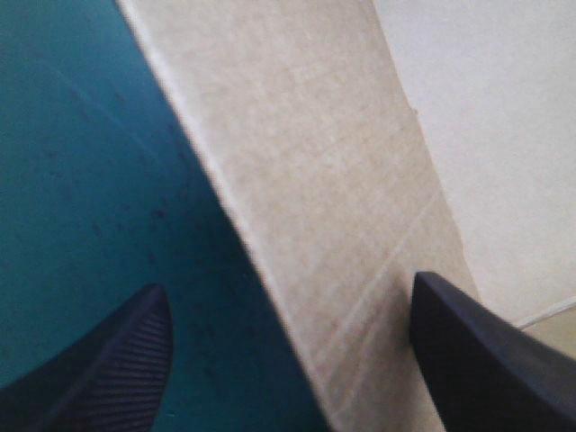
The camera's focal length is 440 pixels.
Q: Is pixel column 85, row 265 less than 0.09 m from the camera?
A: no
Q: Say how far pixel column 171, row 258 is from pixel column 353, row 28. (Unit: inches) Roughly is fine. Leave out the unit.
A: 5
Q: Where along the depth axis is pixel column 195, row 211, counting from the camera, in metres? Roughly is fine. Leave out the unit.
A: 0.20
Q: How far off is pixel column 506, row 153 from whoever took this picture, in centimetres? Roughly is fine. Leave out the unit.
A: 20
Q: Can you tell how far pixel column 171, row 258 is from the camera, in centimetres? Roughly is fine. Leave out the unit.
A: 20
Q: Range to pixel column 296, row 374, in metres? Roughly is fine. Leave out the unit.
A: 0.21
